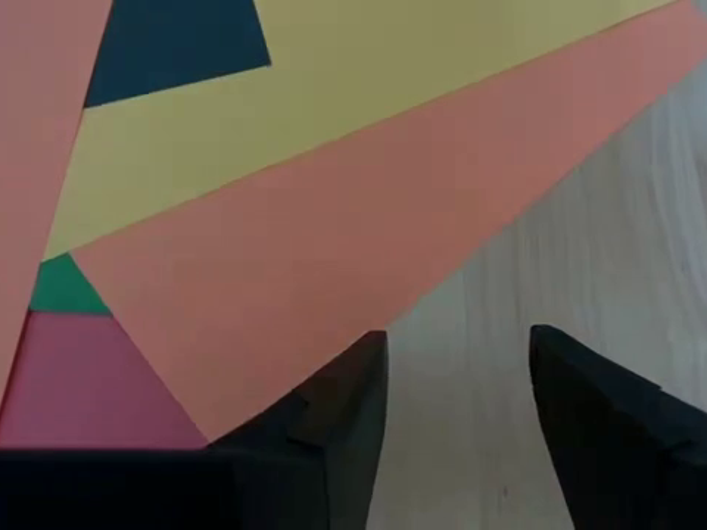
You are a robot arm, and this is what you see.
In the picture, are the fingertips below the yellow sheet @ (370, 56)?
yes

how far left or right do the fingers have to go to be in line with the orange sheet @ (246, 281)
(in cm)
left 6.0 centimeters

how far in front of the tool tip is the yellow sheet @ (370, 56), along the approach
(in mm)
approximately 89 millimeters

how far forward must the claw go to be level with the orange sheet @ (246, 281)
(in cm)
approximately 3.8 centimeters

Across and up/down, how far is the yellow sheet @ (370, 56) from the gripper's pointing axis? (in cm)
left 2.4 centimeters / up 6.6 centimeters

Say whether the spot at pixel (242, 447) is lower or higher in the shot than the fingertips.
lower

